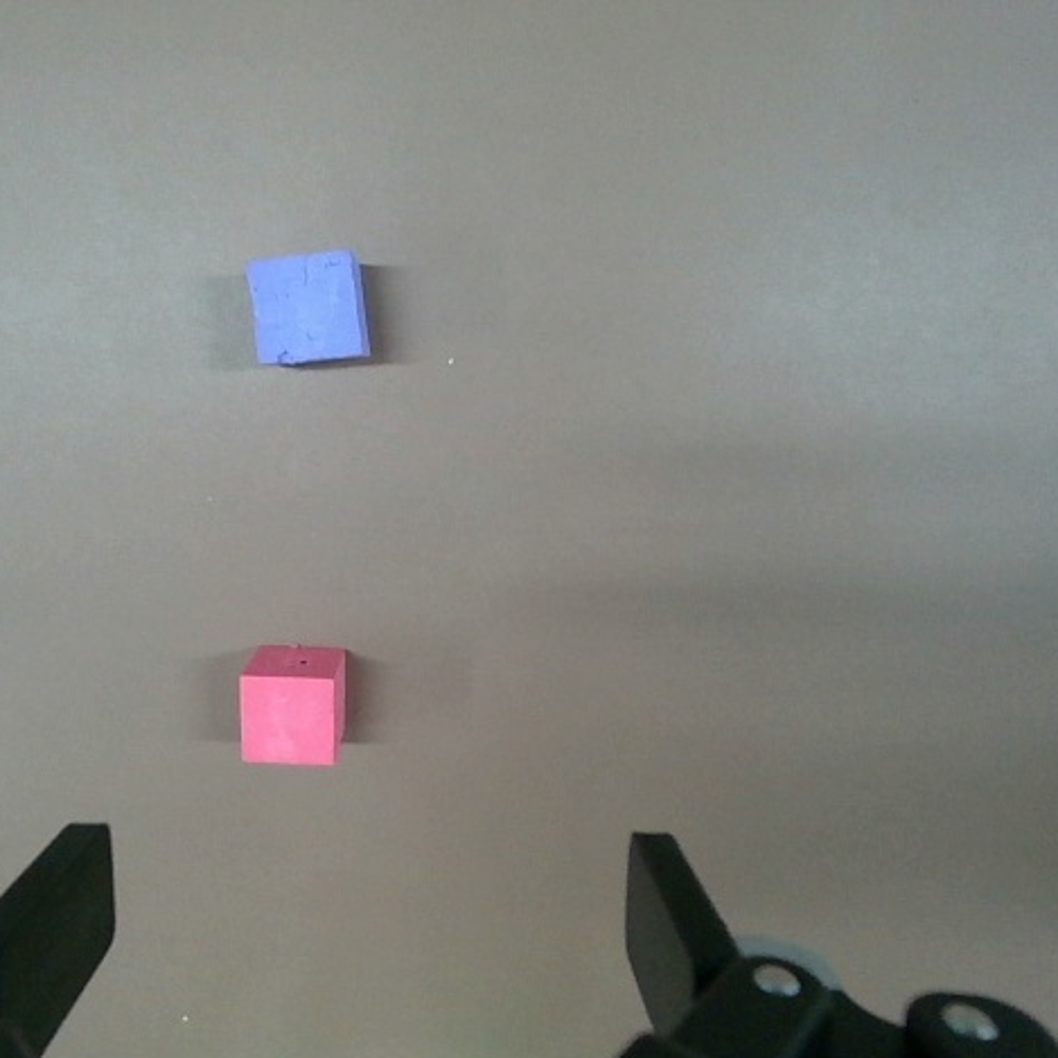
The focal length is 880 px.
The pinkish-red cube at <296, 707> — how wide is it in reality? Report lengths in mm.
approx. 68 millimeters
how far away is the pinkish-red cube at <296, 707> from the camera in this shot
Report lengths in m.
approx. 0.553 meters
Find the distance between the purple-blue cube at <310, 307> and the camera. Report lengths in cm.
approx. 50.3 centimeters
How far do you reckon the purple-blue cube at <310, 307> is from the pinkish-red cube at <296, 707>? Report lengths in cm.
approx. 24.4 centimeters
